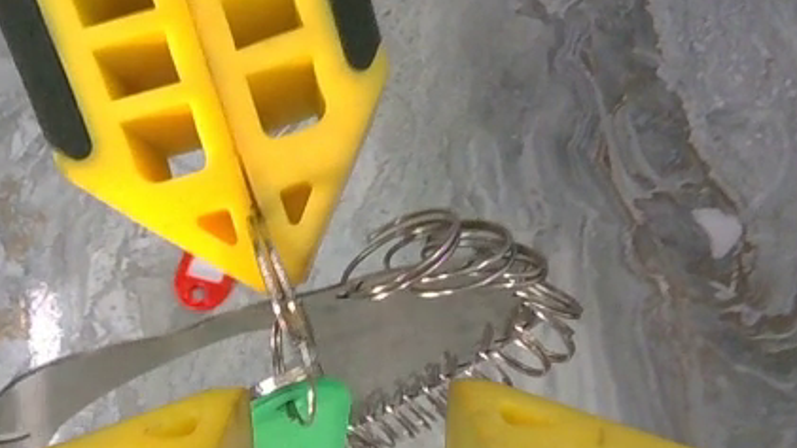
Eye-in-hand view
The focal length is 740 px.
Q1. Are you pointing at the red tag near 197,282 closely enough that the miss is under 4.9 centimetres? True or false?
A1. false

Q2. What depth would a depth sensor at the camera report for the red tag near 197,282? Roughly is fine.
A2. The red tag near 197,282 sits 28 centimetres from the camera.

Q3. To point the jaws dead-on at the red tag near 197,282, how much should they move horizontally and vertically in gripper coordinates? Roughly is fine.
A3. The sideways and vertical offset from the gripper's axis to the red tag near 197,282 is 6 centimetres to the left and 10 centimetres down.

